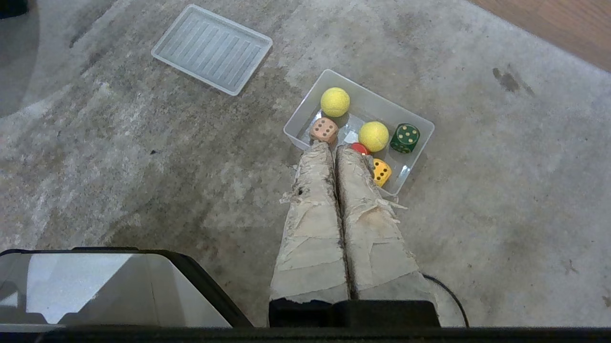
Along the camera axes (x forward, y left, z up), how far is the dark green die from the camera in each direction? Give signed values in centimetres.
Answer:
(63.1, -20.8, 7.7)
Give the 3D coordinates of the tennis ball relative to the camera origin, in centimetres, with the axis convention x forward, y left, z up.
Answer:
(65.1, -6.4, 16.1)
